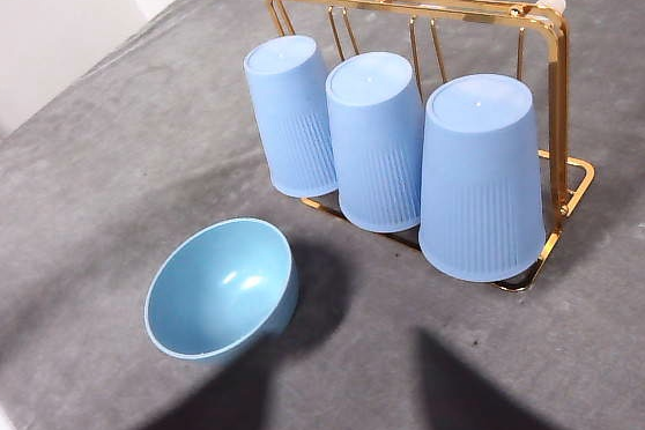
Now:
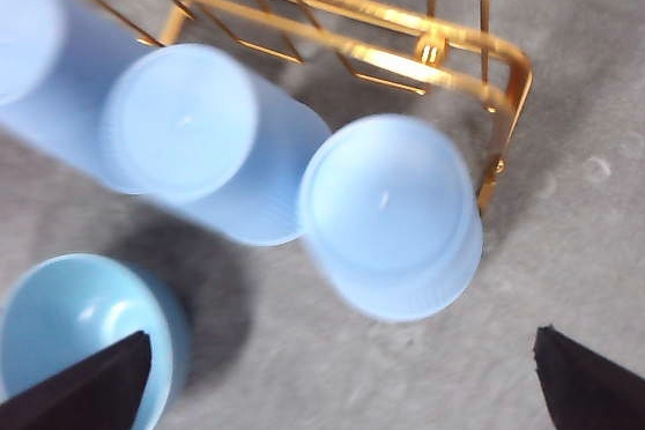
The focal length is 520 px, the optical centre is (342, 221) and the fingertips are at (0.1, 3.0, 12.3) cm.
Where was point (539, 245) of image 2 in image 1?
[595, 279]
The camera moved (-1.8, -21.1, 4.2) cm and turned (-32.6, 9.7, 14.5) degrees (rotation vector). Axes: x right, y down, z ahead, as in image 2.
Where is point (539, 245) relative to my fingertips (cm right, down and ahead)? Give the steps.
Match in image 1: (595, 279)
Lens distortion: small
Corrected for the turn = (595, 279) rotated by (32.6, -9.7, -14.5) degrees = (486, -89)
Shift in y = -89 − 245 = -334 px
Pixels from centre = -89 − 221 = -310 px
Depth = (focal length × move down − pixels from centre × move ahead) / shift = (520 × (-21.1) − (-310) × 4.2) / (-334) = (-10972 − (-1302)) / (-334) = -9670 / (-334) = 29.0 cm
Right of the camera = (x − centre x) × depth / focal length = (539 − 342) × 29.0 / 520 = 11.0 cm
Down from the camera = (y − centre y) × depth / focal length = (245 − 221) × 29.0 / 520 = 1.3 cm
Offset = (right, down, depth) − fingertips = (11.0, 1.3, 29.0) − (0.1, 3.0, 12.3) = (10.9, -1.7, 16.7) cm
Would the fingertips close on that exact spot? no
